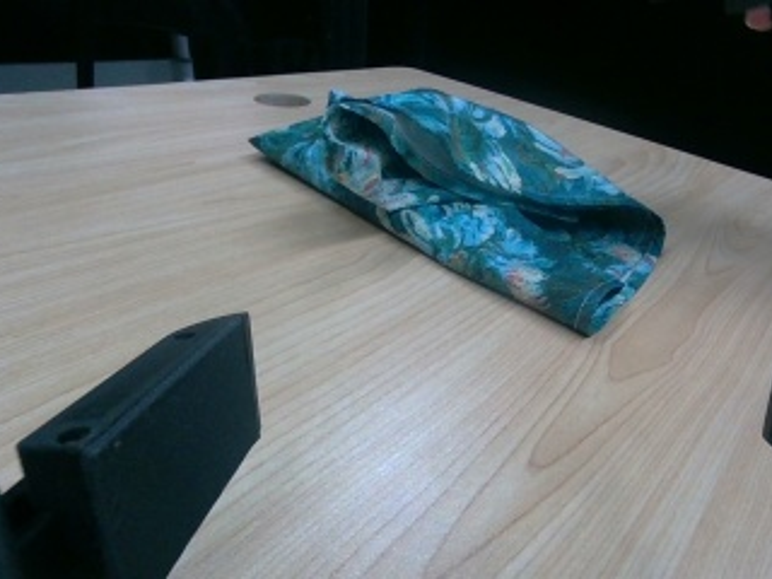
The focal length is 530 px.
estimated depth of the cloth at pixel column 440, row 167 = 27 centimeters
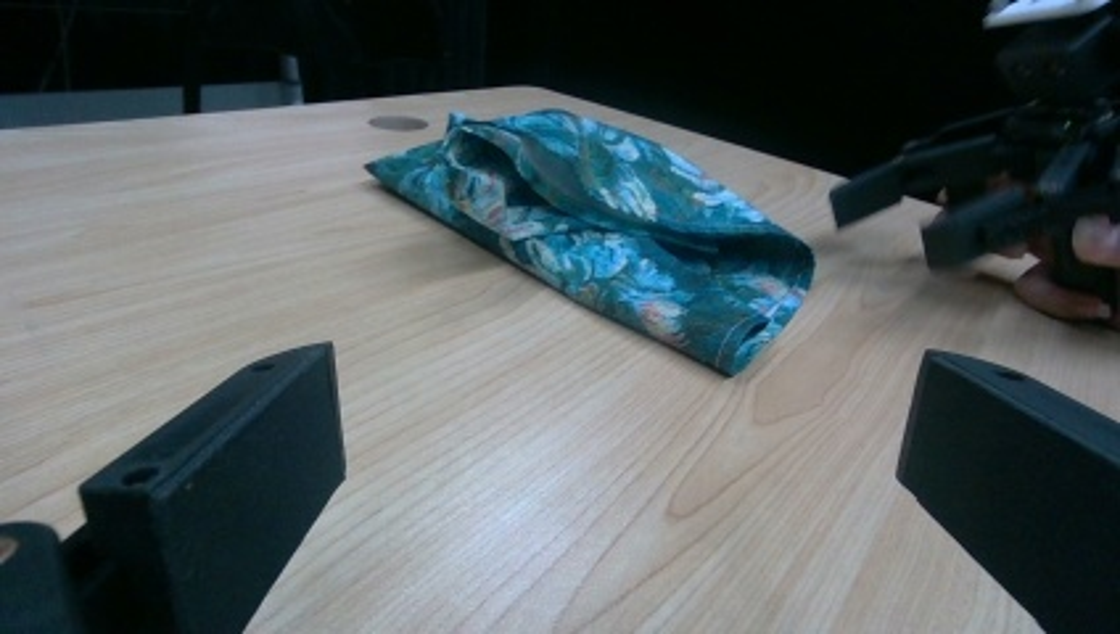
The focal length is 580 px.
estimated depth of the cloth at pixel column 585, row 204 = 28 centimeters
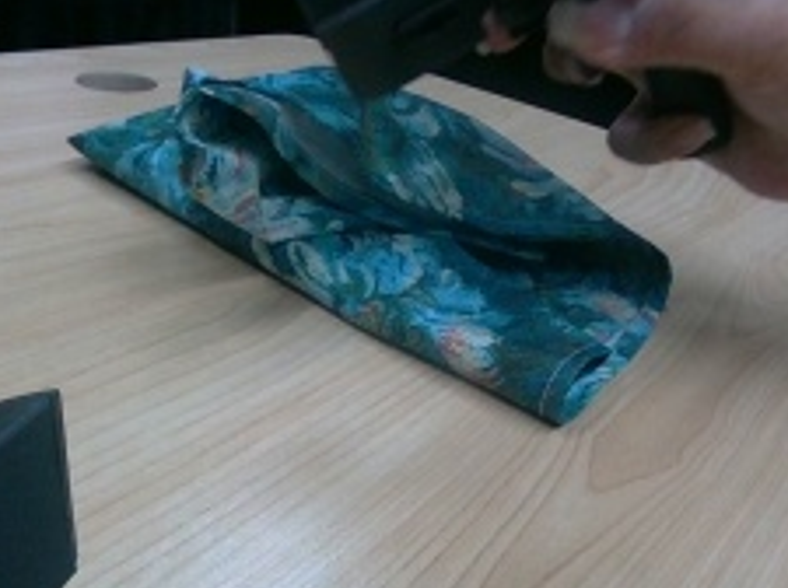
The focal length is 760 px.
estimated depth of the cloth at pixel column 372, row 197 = 28 centimeters
